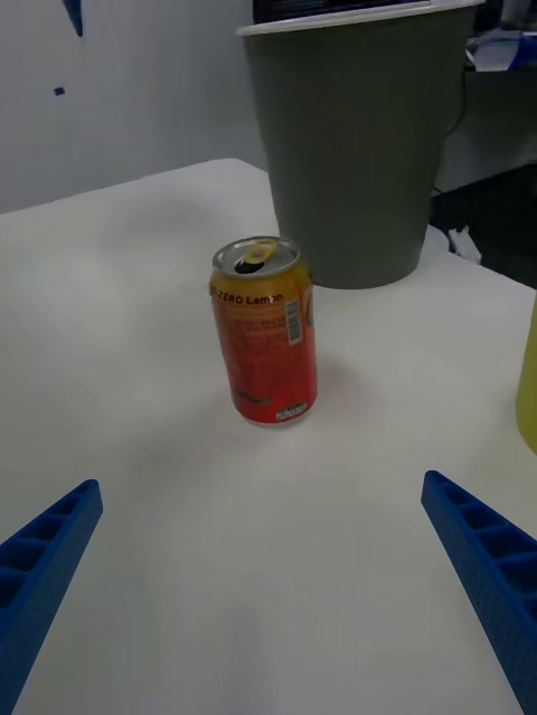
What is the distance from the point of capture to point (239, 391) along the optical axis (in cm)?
30.8

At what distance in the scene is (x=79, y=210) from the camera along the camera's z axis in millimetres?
798

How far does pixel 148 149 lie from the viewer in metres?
1.65

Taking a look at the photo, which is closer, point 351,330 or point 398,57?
point 398,57

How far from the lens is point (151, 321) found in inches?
18.27

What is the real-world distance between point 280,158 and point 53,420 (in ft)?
1.02

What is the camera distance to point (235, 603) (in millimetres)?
228

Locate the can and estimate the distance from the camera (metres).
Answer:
(264, 331), 0.265 metres

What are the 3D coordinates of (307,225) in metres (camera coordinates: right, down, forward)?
(0.043, -0.137, 0.443)

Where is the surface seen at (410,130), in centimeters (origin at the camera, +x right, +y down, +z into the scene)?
(12.2, -19.3, 36.3)

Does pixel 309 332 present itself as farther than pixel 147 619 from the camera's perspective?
Yes

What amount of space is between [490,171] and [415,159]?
9.107 ft

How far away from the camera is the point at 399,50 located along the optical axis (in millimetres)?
316

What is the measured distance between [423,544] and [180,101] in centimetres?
178.6

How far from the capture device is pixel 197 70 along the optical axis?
159.0 centimetres

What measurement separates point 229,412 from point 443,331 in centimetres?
20.5

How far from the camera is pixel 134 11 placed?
1426 millimetres

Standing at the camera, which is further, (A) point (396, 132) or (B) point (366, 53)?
(A) point (396, 132)
